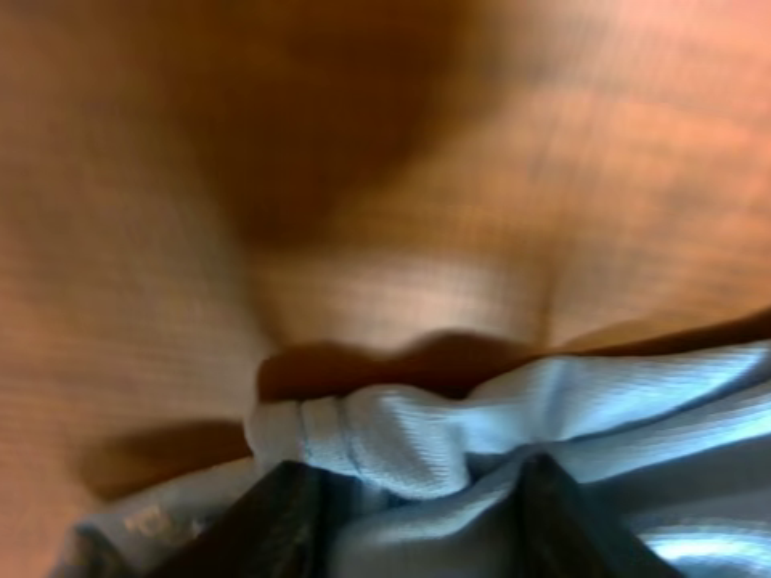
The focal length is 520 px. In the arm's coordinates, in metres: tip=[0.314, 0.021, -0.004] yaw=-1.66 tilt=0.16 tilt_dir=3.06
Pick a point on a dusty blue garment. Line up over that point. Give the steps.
Dusty blue garment: at (754, 447)
Where the gripper would land: (420, 475)
Error right in the picture ~ 0.059 m
Error up in the picture ~ 0.007 m
Picture right, in the arm's axes = (cos(yaw), sin(yaw)) = (cos(-1.66), sin(-1.66)) = (-0.089, -0.996)
Picture up, in the arm's axes = (-sin(yaw), cos(yaw)) = (0.996, -0.089)
Move = error right * picture right + error up * picture up = 0.059 * (-0.089, -0.996) + 0.007 * (0.996, -0.089) = (0.002, -0.059) m
New position = tip + move = (0.314, 0.021) + (0.002, -0.059) = (0.316, -0.038) m
Length of the move = sqrt(0.002**2 + (-0.059)**2) = 0.059 m
Already lined up (within 0.02 m)? 0.059 >= 0.02, so no
